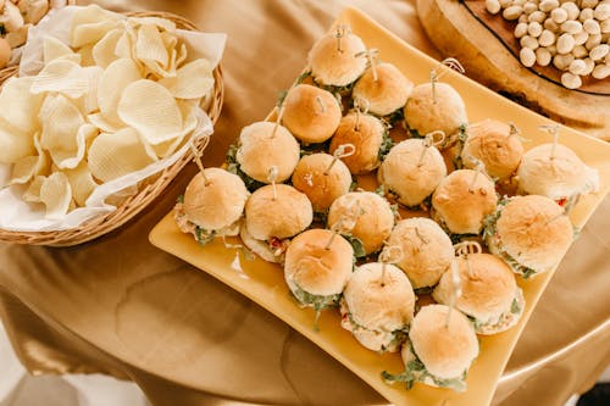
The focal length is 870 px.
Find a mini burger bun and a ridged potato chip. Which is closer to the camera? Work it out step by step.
Mini burger bun: at (480, 287), depth: about 55.3 cm
Ridged potato chip: at (60, 127), depth: about 61.3 cm
Comparison: 55.3 < 61.3
Answer: mini burger bun
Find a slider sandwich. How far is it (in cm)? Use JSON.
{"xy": [438, 349], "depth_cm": 52.7}
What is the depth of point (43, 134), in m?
0.615
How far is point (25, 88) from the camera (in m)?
0.628
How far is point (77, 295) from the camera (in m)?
0.602
